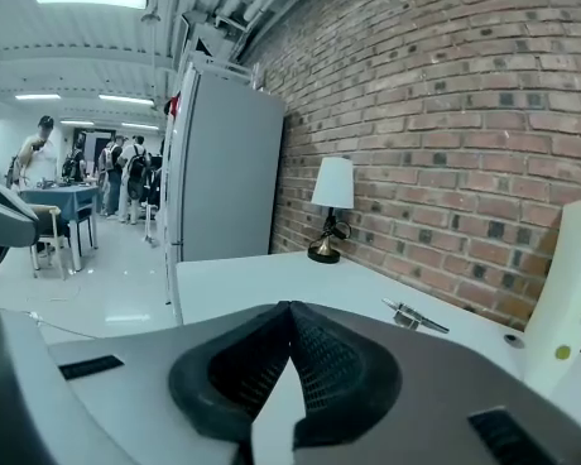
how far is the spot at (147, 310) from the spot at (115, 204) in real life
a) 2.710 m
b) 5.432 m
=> a) 2.710 m
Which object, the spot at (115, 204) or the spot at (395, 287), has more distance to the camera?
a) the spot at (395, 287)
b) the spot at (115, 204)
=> b) the spot at (115, 204)
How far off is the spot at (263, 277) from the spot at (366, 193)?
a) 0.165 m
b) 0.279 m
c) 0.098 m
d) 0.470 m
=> d) 0.470 m
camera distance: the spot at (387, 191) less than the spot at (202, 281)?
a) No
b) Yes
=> a) No
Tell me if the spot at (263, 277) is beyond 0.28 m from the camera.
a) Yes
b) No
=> a) Yes
